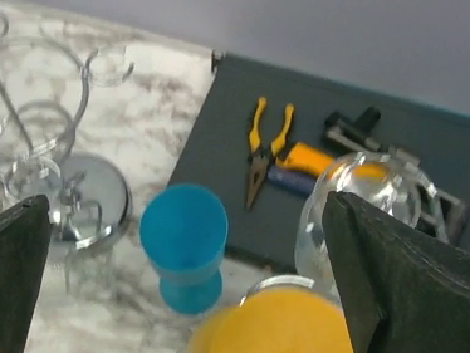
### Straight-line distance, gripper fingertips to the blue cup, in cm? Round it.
37 cm.

